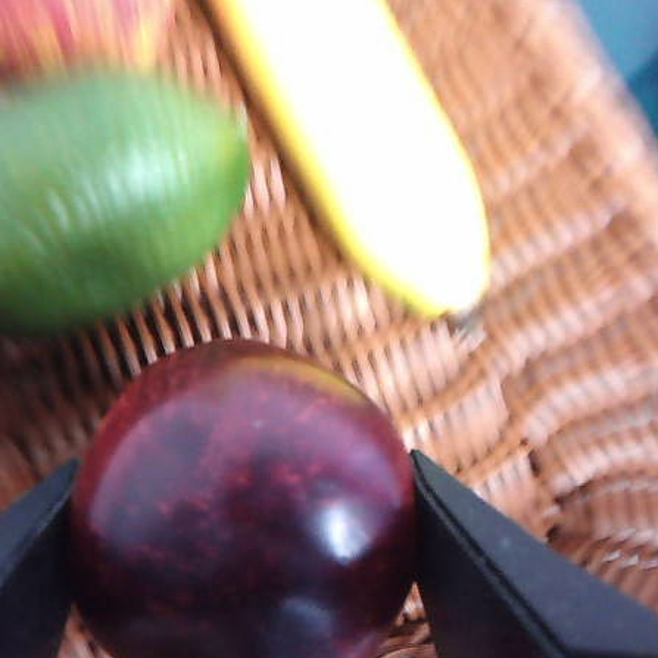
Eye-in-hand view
The distance from the camera to the red-yellow apple at (44, 5) is 6.0 in.
The distance from the camera to the wicker basket at (589, 329) is 6.6 in.
The distance from the camera to the green fruit at (74, 196) is 5.5 in.
The distance from the camera to the banana at (354, 137) is 6.6 in.
The distance from the camera to the plum at (243, 505) is 3.5 in.
To center on the red-yellow apple at (44, 5), the arm must translate left.
For the fingers to point right at the banana at (354, 137), the wrist-cam view says move up.
